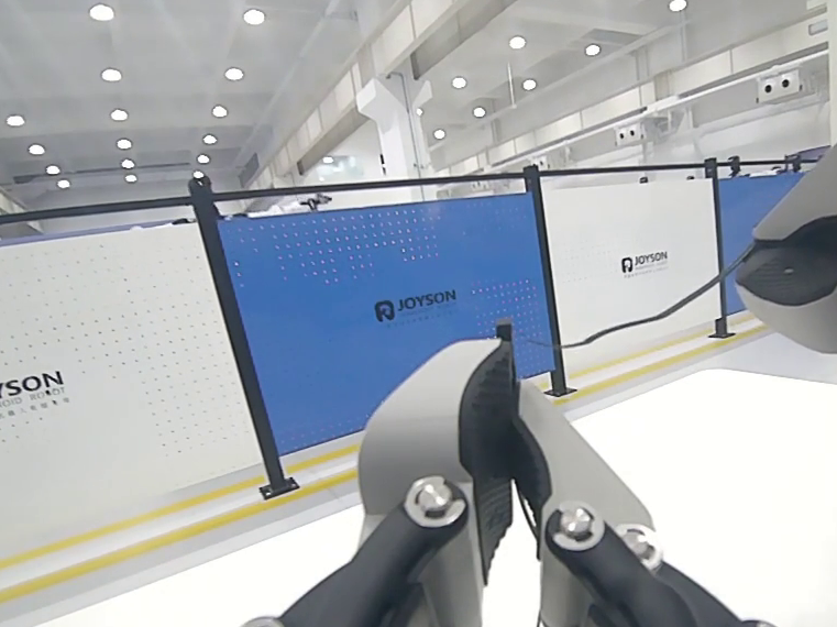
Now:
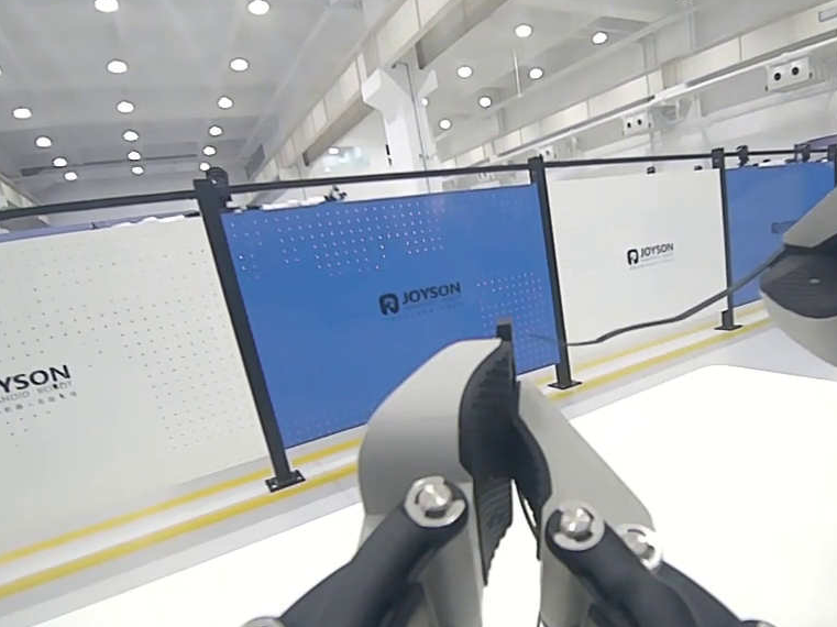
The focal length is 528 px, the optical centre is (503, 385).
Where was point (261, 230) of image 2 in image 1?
[256, 237]
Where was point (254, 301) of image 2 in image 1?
[249, 308]
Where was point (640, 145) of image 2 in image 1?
[633, 156]
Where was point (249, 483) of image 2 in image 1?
[243, 490]
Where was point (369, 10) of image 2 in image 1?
[364, 21]
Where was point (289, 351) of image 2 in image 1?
[284, 358]
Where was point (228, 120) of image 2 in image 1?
[222, 129]
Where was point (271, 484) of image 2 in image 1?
[264, 492]
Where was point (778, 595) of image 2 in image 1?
[776, 589]
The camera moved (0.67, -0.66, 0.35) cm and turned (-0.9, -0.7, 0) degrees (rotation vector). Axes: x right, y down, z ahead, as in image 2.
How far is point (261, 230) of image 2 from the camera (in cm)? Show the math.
In image 1: (256, 237)
Lens distortion: small
With the camera's turn undone = (256, 237) rotated by (0.9, 0.7, 0) degrees = (263, 229)
Shift in x = 263 − 261 = 2 px, too small to triangulate
Depth by eye ≈ 183.6 cm
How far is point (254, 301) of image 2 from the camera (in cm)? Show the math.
In image 1: (249, 308)
Lens distortion: small
With the camera's turn undone = (249, 308) rotated by (0.9, 0.7, 0) degrees = (256, 300)
Shift in x = 256 − 254 = 2 px, too small to triangulate
Depth by eye ≈ 184.1 cm
